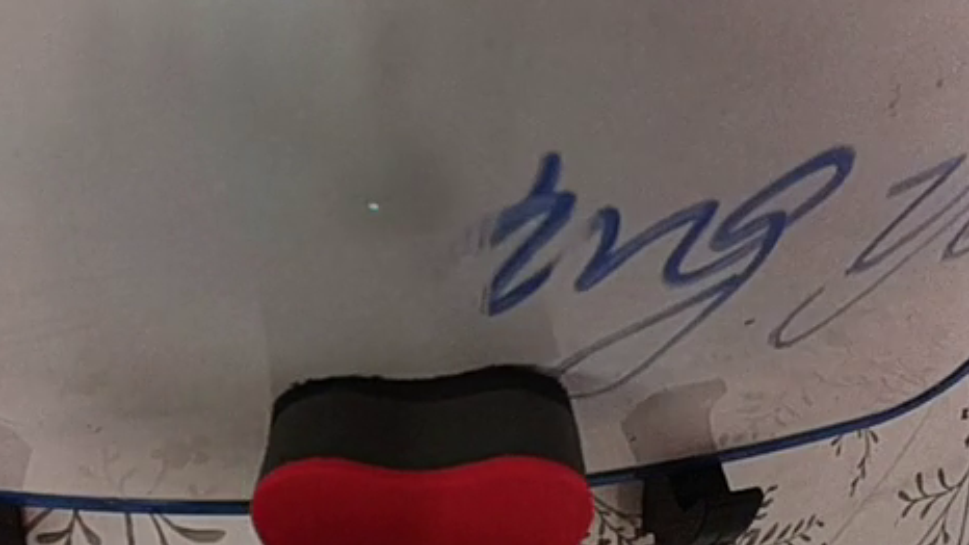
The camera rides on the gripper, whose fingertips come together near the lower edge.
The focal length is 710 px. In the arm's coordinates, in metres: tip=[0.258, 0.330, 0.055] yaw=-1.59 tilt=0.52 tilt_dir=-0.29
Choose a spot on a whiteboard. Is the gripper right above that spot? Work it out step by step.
Whiteboard: at (229, 40)
Going straight down, the gripper lands at: (424, 534)
Error right in the picture ≈ -0.020 m
Error up in the picture ≈ 0.059 m
Picture right, in the arm's axes = (cos(yaw), sin(yaw)) = (cos(-1.59), sin(-1.59)) = (-0.019, -1.000)
Picture up, in the arm's axes = (-sin(yaw), cos(yaw)) = (1.000, -0.019)
Move = error right × picture right + error up × picture up = -0.020 × (-0.019, -1.000) + 0.059 × (1.000, -0.019) = (0.059, 0.019) m
Target = tip + move = (0.258, 0.330) + (0.059, 0.019) = (0.317, 0.349) m
Length of the move = √(0.059² + 0.019²) = 0.062 m
Lined up (within 0.02 m)? 0.062 ≥ 0.02, so no
